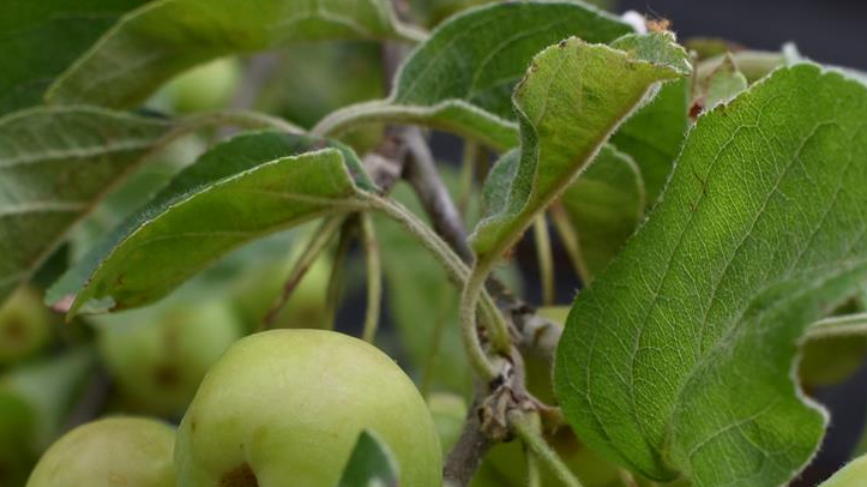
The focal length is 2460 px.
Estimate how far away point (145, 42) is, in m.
0.373
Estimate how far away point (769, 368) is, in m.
0.328
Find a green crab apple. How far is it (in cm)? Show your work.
Position in the image: (308, 431)
Endpoints: (190, 406), (440, 463)
Span in the image = sqrt((440 - 190)^2 + (463 - 406)^2) = 256 px
Physical span: about 3.5 cm
Distance from the camera = focal length * physical span / span in the image = 2460 * 3.5 / 256 = 33.6 cm
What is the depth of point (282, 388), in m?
0.334
